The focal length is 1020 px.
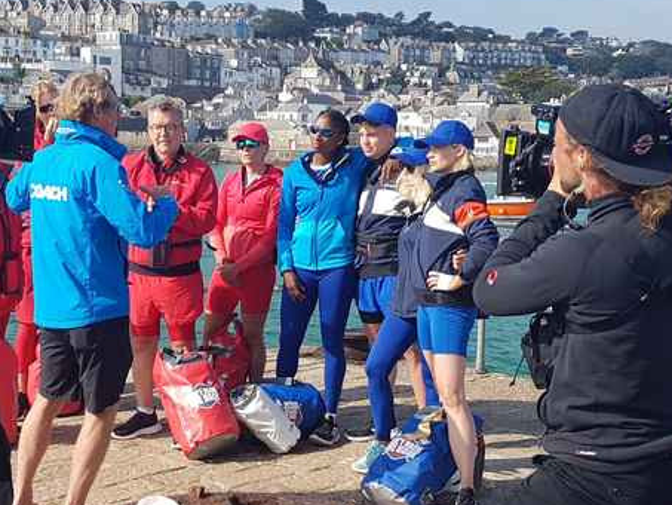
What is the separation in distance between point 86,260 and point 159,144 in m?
1.58

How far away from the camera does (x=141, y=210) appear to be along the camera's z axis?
392 centimetres

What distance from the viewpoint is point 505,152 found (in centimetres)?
344

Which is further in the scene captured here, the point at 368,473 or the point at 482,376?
the point at 482,376

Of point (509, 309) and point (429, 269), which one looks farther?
point (429, 269)

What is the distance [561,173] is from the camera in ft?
8.92

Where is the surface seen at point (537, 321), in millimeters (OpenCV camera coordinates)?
(528, 181, 2721)

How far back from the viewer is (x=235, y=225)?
6116mm

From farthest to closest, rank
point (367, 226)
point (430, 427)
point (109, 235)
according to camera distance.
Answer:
point (367, 226) > point (430, 427) > point (109, 235)

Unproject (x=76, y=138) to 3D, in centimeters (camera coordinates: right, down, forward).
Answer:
(-103, -45, 401)

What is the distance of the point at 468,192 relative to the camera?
4673 mm

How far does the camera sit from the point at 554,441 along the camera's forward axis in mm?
2646

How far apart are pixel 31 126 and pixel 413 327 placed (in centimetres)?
222

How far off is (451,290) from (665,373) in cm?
202

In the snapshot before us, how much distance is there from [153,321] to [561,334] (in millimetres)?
3388

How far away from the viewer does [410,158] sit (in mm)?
5337

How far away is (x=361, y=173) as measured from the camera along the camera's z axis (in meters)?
5.88

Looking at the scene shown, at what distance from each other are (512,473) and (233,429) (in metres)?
1.42

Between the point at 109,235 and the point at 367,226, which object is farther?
the point at 367,226

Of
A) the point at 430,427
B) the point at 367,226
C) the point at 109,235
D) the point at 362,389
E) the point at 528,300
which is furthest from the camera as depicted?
the point at 362,389

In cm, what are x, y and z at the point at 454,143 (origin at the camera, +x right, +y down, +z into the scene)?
(55, -50, 475)

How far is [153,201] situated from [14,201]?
110 centimetres

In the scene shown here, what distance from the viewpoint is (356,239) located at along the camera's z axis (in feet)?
19.0
